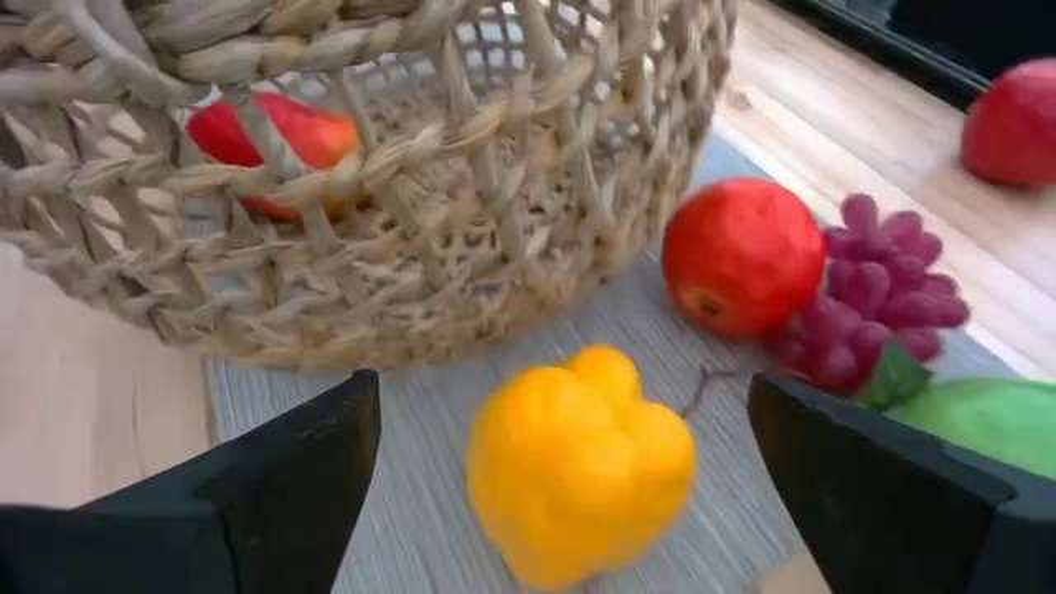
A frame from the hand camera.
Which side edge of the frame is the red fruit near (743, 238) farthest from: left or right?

left

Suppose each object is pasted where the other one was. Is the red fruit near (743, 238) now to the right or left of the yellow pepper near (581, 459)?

left

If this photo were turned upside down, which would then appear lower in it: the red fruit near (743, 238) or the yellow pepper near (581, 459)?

the red fruit

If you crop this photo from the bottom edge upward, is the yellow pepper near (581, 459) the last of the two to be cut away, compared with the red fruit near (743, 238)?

no

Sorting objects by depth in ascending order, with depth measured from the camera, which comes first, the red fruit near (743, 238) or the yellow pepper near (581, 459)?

the yellow pepper

